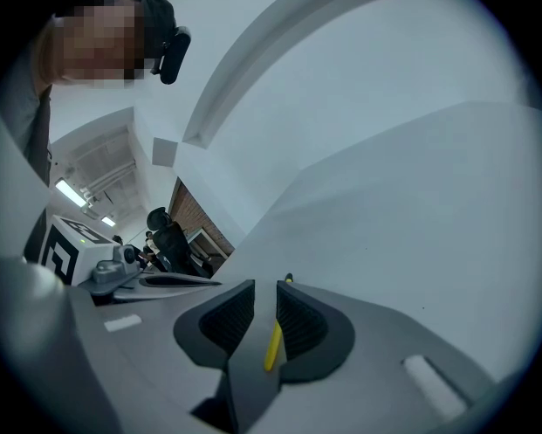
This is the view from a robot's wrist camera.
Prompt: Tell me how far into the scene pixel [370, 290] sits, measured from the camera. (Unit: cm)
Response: It's 8.9cm away.

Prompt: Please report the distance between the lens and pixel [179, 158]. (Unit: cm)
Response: Roughly 94.0cm from the viewpoint.

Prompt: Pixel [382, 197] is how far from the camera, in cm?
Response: It's about 16.4cm away.

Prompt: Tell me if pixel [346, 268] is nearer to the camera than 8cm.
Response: no

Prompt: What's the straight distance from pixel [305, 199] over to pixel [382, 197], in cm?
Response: Just about 20.2cm.

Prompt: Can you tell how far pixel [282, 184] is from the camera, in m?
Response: Its depth is about 0.840m.

